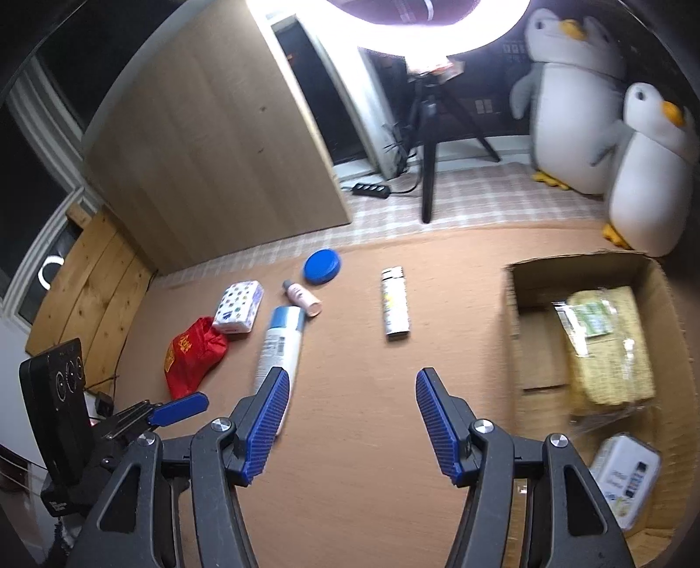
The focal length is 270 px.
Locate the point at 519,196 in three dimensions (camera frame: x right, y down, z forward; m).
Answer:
(0.233, -0.147, 0.299)

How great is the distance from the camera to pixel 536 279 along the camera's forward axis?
189 mm

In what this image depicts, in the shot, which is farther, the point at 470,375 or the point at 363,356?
the point at 363,356

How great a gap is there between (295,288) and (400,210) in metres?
0.185

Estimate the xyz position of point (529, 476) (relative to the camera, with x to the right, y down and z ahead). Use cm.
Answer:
(5.9, 5.7, 6.0)

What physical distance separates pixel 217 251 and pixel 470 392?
50.4 centimetres

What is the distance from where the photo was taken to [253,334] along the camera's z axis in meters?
0.346

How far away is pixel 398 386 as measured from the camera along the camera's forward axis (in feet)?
0.780

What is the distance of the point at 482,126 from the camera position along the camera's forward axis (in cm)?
34.9

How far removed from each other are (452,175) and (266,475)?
0.475 meters

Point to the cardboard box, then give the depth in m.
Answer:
(512, 332), 0.159 m

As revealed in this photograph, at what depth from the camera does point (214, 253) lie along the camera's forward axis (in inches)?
19.72

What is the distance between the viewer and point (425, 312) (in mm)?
267

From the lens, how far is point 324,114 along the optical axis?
1.238ft

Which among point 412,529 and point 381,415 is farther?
point 381,415

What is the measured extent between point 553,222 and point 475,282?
14.4 cm

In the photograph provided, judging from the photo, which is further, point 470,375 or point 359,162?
point 359,162

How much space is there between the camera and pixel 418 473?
0.615 feet
